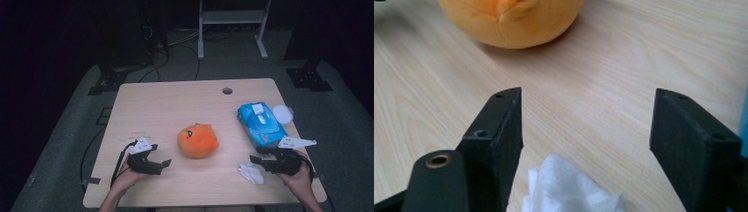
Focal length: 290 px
[request] Which sits in front relative to the camera, the tissue @ (x=570, y=207) or the surface at (x=386, y=167)?
(A) the surface at (x=386, y=167)
(B) the tissue @ (x=570, y=207)
[reply] B
[request] What is the distance between the camera and the surface at (x=506, y=113)?
(A) 2.3 inches
(B) 3.3 inches
[reply] B
[request] What distance separates the surface at (x=480, y=165) from the camera?
(A) 2.8 inches
(B) 5.6 inches
(C) 11.1 inches
(D) 22.2 inches
[reply] A
